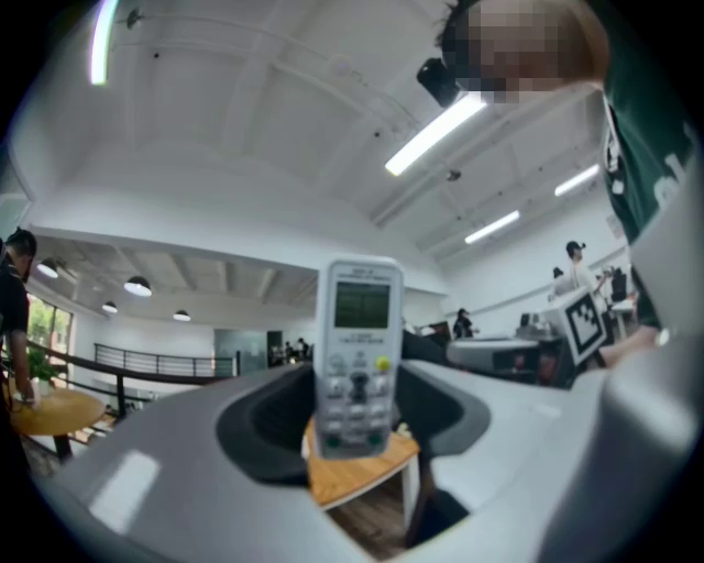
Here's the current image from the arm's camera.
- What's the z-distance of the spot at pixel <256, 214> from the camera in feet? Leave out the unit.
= 5.9
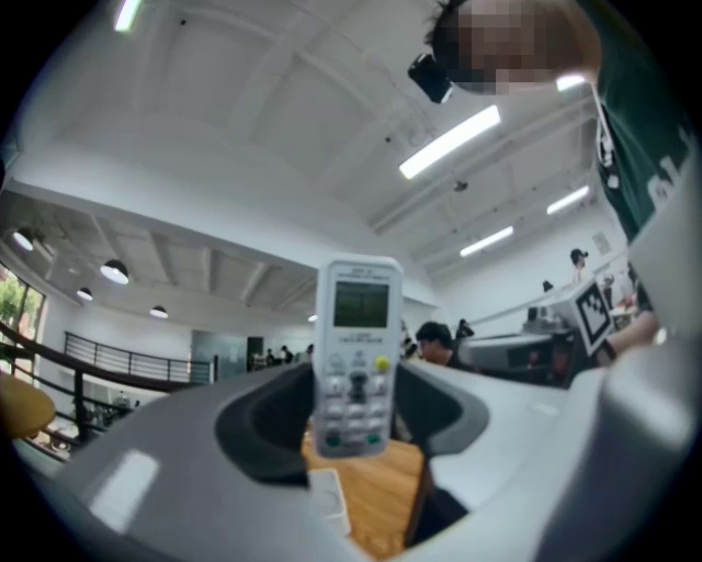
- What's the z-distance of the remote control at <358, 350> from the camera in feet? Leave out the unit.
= 0.3
